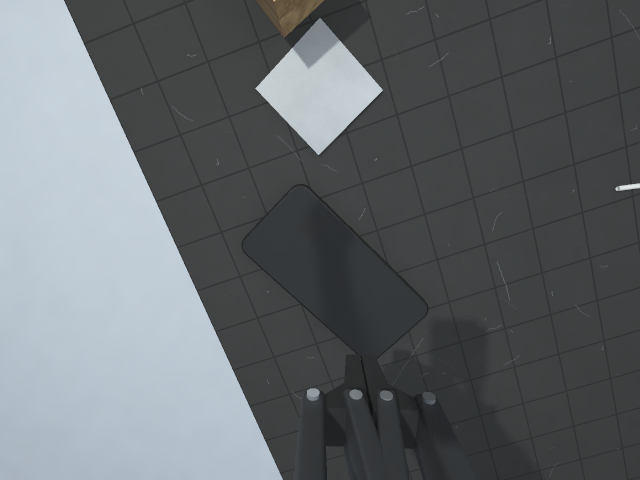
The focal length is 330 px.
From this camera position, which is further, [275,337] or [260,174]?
[275,337]

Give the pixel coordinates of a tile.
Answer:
[319, 87]

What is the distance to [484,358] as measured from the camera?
0.975 ft

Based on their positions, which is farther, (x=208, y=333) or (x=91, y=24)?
(x=208, y=333)

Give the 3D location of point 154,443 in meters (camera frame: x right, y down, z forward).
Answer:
(-0.604, 0.743, 1.203)

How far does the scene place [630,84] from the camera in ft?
0.809

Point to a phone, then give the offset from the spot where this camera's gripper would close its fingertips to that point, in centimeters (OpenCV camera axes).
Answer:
(334, 273), offset (-0.6, -3.1, 12.3)

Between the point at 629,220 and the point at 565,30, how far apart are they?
0.158 meters

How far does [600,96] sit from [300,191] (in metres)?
0.237

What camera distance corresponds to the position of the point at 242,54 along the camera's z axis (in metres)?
0.242

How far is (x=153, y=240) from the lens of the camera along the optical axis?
103.4cm

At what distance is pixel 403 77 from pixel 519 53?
8.6 centimetres

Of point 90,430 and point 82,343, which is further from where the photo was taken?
point 90,430

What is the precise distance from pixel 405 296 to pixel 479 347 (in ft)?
0.291

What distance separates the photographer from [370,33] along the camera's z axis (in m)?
0.239

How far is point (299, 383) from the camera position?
0.993ft

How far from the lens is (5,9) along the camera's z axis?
891 millimetres

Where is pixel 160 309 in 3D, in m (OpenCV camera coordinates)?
(-0.525, 0.229, 1.086)

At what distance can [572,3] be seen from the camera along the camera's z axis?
0.235 metres
